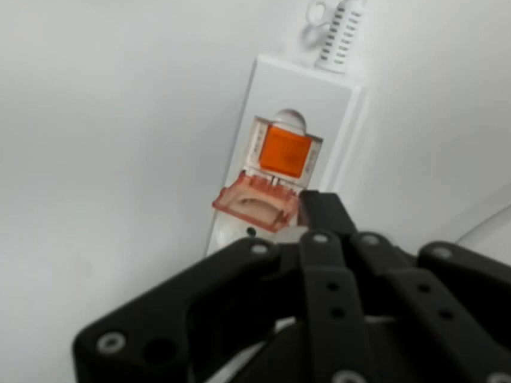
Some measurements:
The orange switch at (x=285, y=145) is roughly 0.8 in across.
